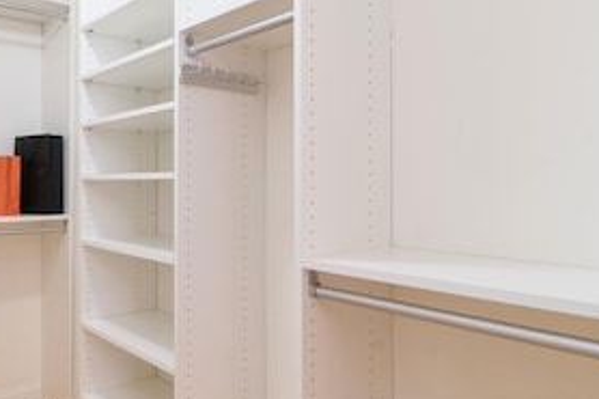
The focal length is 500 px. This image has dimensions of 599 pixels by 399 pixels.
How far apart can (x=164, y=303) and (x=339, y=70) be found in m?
1.35

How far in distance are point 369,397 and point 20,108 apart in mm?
2189

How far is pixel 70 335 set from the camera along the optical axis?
230cm

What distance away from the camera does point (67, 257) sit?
230 cm

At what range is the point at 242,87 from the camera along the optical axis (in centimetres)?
159

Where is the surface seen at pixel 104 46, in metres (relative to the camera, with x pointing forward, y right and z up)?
(1.94, -0.82, 0.64)

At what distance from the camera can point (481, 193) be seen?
1249 millimetres

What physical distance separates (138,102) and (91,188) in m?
0.47

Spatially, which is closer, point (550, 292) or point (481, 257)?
point (550, 292)

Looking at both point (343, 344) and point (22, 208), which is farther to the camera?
point (22, 208)

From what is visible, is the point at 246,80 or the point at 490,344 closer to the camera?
the point at 490,344

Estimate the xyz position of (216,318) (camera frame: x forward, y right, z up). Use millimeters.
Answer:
(1547, -276, -366)

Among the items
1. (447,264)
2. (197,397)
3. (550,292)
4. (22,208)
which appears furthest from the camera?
(22,208)

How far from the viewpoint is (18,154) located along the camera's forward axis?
2268mm

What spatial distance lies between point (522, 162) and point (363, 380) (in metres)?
0.61

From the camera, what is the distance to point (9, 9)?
87.3 inches

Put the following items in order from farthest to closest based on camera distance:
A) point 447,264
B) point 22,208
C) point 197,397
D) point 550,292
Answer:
1. point 22,208
2. point 197,397
3. point 447,264
4. point 550,292

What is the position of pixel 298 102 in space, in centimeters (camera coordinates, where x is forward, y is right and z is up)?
(108, -2, 21)

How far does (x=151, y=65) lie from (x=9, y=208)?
1117 millimetres

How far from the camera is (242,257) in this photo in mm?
1629

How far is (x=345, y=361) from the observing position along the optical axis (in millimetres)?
1245

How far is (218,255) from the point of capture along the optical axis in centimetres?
155

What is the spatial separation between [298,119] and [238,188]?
0.58 metres
